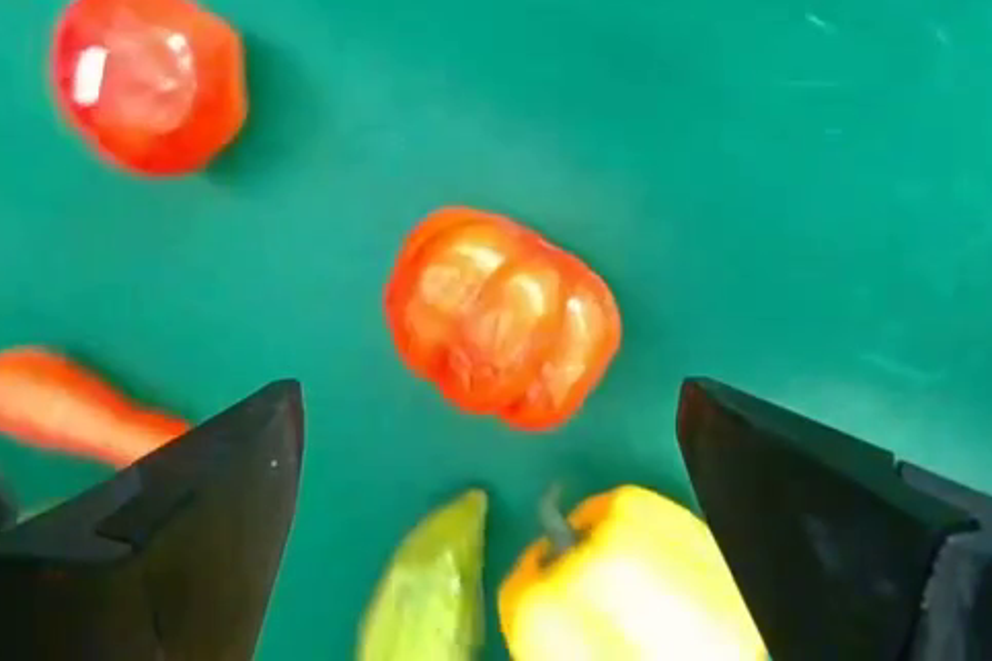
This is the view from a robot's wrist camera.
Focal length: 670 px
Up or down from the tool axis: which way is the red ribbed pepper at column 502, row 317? Down
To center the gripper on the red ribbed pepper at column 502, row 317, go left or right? Right
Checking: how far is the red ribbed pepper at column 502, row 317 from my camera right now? 20.4 cm
